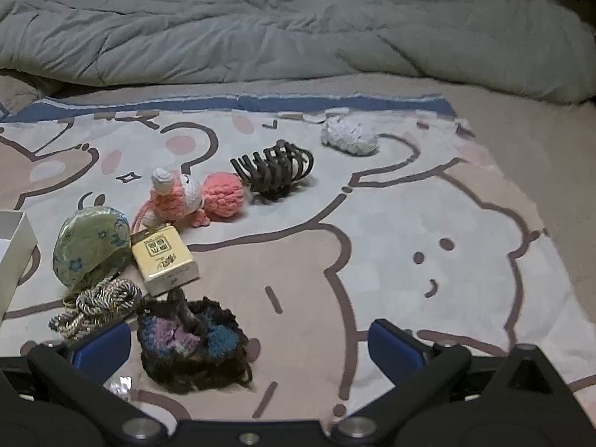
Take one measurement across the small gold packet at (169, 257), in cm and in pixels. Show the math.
Actual span ≈ 5.3 cm
Opposite edges: (139, 269), (188, 250)
Apparent span = √((188 − 139)² + (269 − 250)²) = 53 px
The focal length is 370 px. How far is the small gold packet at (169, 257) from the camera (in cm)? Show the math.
Depth = focal length × actual span ÷ apparent span = 370 × 5.3 ÷ 53 = 37.0 cm
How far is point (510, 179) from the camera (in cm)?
47.1
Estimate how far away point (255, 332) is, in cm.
32.6
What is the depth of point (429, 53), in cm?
68.8
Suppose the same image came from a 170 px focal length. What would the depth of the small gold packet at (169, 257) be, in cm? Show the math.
Depth = focal length × actual span ÷ apparent span = 170 × 5.3 ÷ 53 = 17.0 cm
